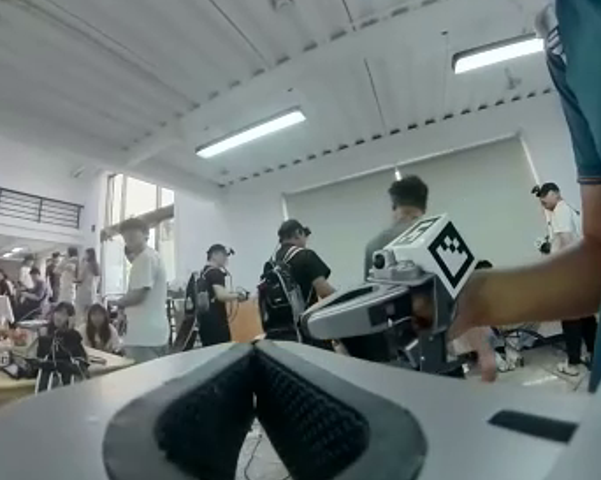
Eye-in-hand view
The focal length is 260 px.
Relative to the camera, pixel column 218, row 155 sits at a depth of 3.23 m.
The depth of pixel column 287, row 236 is 1.97 m.
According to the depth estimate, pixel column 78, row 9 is 0.86 m from the camera.
